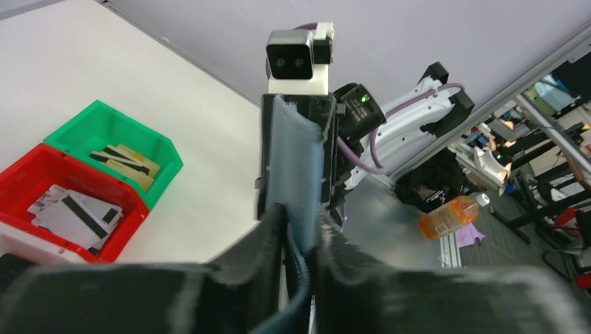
range to the spot at [37, 138] - 51 centimeters
range to the spot at [313, 226] - 11 centimeters
range to the spot at [292, 67] - 29 centimeters
range to the spot at [180, 253] - 53 centimeters
